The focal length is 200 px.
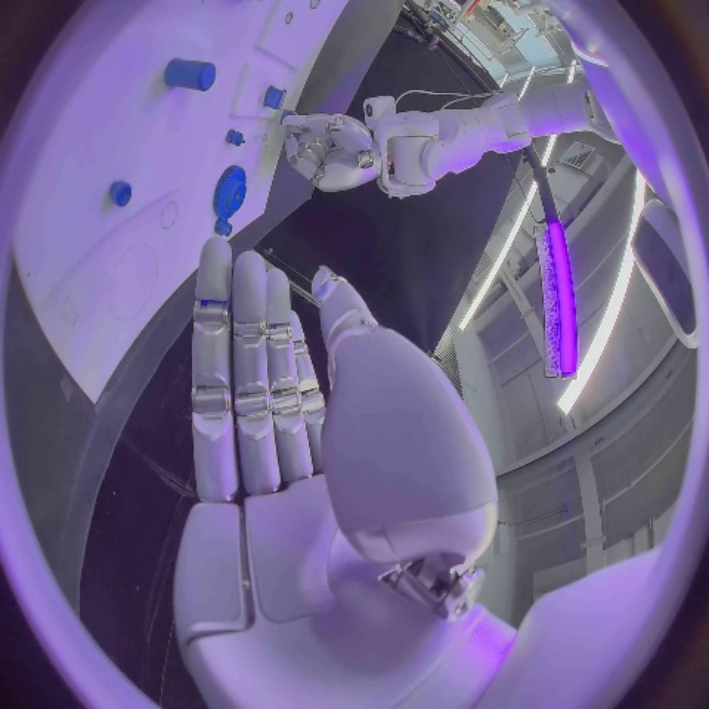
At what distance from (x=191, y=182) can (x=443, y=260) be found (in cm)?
133.0

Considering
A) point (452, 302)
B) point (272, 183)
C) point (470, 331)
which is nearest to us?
point (272, 183)

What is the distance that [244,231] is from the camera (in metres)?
0.331

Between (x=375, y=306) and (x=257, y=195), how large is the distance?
102.1 centimetres

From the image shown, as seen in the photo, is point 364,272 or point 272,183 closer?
point 272,183

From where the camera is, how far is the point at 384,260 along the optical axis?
3.728 feet

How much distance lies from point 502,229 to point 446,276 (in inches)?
128.87

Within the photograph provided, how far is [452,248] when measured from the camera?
1.118 metres

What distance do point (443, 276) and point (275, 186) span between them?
117.1cm

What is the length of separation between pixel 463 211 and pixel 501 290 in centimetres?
255.2

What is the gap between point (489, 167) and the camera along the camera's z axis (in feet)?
2.828

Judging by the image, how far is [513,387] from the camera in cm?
215.7

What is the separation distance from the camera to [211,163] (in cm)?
15.3

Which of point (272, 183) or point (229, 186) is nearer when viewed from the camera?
point (229, 186)

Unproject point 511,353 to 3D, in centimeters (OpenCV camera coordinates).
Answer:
(232.8, 0.0, 225.3)

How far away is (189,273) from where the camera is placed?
21.6 cm

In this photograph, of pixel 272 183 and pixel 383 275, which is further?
pixel 383 275

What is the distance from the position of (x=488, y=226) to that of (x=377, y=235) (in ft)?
2.630

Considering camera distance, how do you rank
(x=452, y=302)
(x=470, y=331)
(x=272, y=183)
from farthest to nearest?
(x=470, y=331) > (x=452, y=302) > (x=272, y=183)

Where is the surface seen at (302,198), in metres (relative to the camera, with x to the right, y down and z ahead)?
(-0.165, -0.450, 0.625)

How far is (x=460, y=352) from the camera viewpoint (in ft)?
7.150

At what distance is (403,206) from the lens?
0.983 metres

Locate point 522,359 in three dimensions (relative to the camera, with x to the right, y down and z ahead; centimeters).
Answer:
(237.7, 6.5, 209.0)
